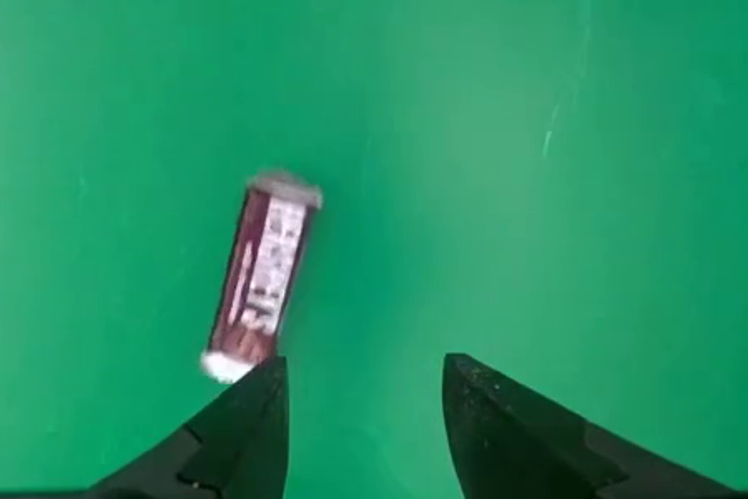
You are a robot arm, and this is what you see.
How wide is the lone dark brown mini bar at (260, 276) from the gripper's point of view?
2.7 cm
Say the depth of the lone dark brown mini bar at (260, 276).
21.5 cm
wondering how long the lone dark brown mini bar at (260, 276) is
7.6 cm
